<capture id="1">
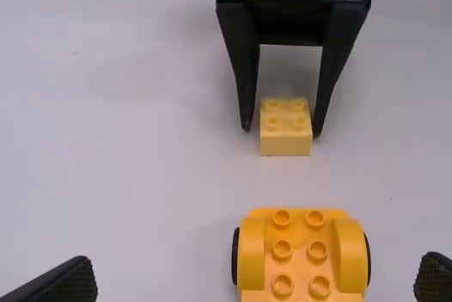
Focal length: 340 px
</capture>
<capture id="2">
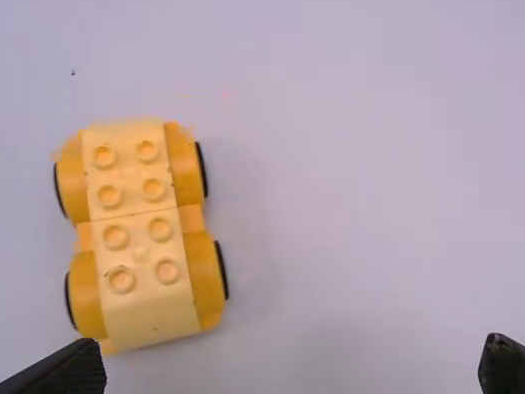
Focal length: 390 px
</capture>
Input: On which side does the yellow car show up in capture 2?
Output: left
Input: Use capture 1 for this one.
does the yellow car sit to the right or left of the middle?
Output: right
